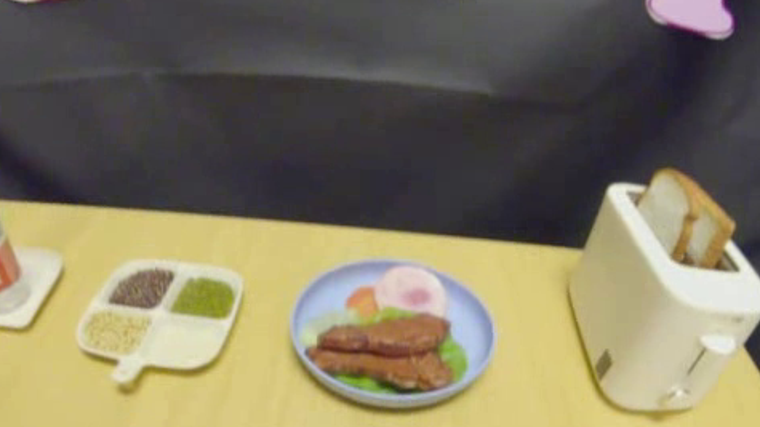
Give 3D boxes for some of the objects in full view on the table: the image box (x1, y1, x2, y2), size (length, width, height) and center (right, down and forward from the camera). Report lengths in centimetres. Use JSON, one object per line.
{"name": "white divided dish", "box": [75, 259, 243, 387], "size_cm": [16.3, 13.0, 2.0], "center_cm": [-22.1, 12.9, 46.5]}

